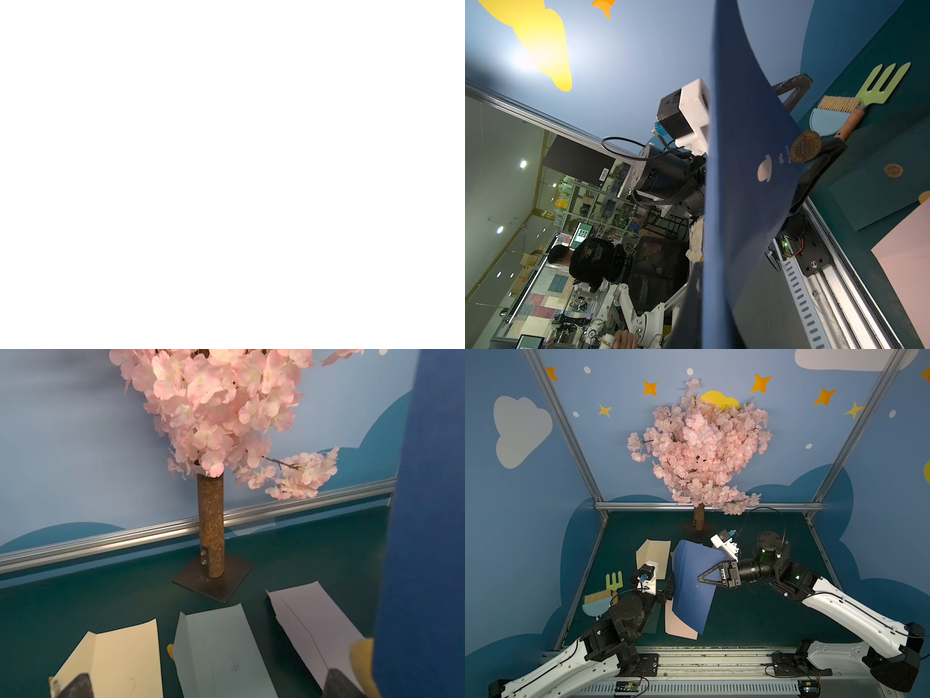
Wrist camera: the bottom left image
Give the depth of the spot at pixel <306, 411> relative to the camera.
0.639m
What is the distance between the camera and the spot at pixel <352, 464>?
0.752m
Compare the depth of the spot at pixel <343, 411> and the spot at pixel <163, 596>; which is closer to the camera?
the spot at pixel <163, 596>
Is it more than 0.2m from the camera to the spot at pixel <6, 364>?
yes
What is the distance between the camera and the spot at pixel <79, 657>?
0.396m
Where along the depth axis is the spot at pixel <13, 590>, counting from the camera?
0.543m
